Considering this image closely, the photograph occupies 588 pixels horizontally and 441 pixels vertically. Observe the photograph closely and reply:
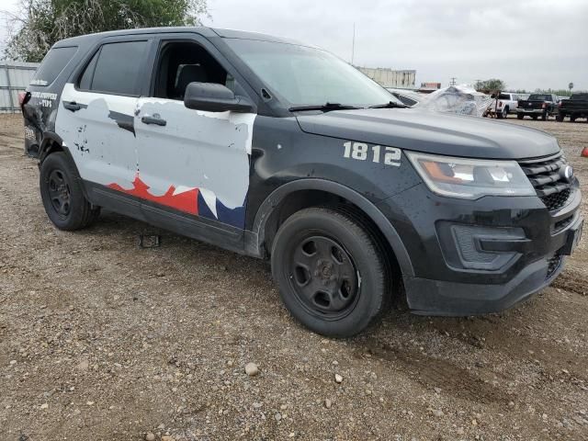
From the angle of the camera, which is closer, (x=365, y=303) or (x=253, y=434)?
(x=253, y=434)

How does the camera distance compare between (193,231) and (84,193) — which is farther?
(84,193)

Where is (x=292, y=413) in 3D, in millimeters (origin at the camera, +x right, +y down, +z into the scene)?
(-6, 903, 2268)

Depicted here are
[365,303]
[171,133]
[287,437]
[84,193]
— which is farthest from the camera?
[84,193]

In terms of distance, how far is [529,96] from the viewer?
94.5 feet

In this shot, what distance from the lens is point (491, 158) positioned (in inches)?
92.5

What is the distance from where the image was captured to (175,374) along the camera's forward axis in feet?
8.32

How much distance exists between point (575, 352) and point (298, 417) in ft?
5.73

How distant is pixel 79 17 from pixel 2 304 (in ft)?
77.2

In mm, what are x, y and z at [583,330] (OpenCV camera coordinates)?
(1853, 702, 3105)

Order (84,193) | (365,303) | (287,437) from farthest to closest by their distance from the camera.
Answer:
(84,193) > (365,303) > (287,437)

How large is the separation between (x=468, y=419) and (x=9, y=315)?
9.07ft

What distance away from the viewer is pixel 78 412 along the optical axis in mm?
2232

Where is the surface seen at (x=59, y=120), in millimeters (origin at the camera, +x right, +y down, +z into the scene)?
(-2118, -900, 4383)

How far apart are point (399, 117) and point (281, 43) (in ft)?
4.14

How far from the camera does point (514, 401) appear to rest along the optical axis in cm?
240

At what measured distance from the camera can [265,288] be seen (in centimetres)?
358

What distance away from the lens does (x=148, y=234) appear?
477 cm

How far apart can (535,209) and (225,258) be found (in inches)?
100

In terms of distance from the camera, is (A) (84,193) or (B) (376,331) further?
(A) (84,193)

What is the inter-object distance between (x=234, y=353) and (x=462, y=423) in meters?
1.23

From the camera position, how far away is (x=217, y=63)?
3338 mm

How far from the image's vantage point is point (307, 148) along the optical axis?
8.99ft
